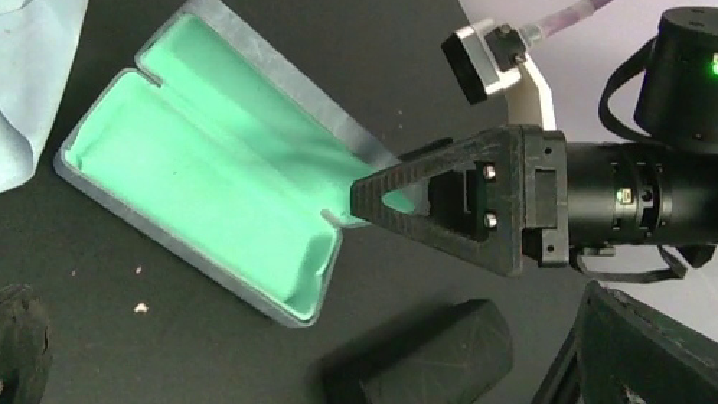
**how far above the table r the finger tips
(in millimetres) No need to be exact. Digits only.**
188

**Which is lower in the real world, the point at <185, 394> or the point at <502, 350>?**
point at <185, 394>

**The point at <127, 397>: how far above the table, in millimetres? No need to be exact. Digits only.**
0

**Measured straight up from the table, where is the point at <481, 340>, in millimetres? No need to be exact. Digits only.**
35

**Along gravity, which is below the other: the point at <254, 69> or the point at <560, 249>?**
point at <254, 69>

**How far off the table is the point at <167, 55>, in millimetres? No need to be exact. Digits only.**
42

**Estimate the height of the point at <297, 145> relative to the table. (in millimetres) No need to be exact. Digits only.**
51

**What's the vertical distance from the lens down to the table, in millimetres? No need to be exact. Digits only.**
262

